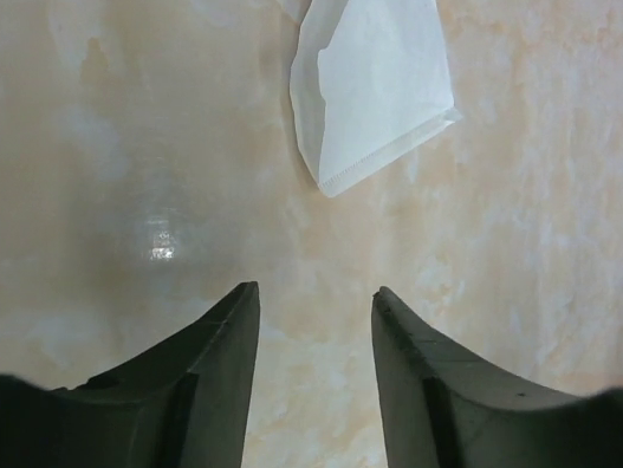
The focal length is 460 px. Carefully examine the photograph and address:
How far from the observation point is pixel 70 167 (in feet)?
0.446

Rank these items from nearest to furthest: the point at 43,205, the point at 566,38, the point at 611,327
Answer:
the point at 43,205 < the point at 566,38 < the point at 611,327

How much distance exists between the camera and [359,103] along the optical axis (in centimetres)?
20.8

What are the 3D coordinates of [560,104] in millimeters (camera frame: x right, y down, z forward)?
(187, -97, 344)

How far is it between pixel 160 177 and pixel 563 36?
0.329m

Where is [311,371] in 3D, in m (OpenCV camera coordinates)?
(0.000, 0.060, 0.199)

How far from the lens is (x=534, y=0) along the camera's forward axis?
31.2 centimetres

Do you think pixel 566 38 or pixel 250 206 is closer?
pixel 250 206

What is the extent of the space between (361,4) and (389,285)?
0.431 ft

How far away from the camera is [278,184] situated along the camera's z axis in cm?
18.4

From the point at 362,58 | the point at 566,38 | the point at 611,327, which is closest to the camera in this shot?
the point at 362,58

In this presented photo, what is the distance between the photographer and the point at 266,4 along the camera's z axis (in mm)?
176

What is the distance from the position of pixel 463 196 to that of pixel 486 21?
0.106 meters

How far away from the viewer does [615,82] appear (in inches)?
16.30

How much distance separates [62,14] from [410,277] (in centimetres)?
18.5

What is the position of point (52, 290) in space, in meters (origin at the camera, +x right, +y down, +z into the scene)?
(-0.076, 0.017, 0.134)

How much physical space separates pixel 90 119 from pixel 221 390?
0.308ft

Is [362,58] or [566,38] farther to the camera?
[566,38]

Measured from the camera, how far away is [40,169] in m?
0.131

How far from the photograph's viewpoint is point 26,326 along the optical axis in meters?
0.130

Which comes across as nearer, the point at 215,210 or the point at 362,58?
the point at 215,210

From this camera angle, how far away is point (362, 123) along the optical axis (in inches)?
8.26

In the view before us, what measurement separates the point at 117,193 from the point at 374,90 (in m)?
0.125
